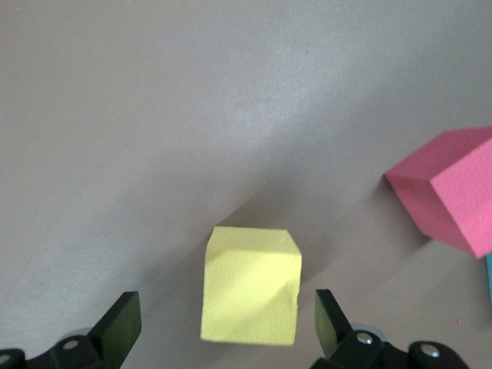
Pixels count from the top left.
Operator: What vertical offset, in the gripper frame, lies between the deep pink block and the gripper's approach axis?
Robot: 59 mm up
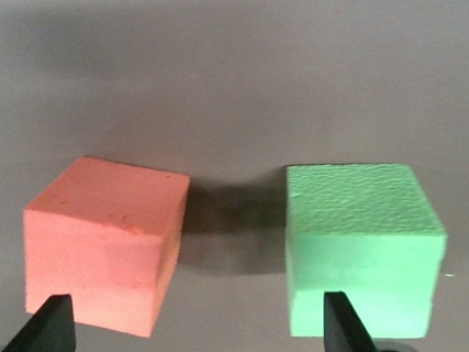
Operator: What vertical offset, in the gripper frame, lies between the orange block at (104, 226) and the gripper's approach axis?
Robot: 24 mm up
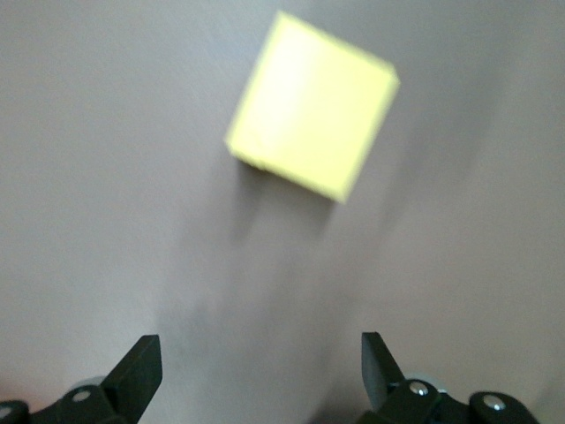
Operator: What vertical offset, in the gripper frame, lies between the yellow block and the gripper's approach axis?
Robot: 113 mm up
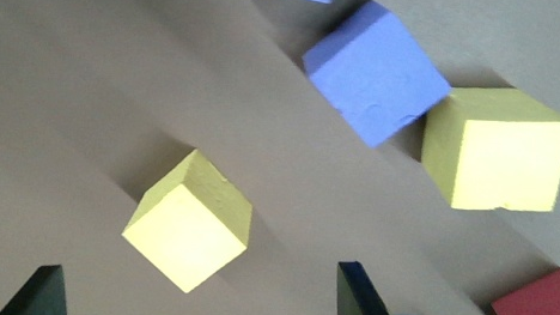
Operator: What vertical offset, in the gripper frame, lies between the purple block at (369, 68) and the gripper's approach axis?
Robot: 66 mm up
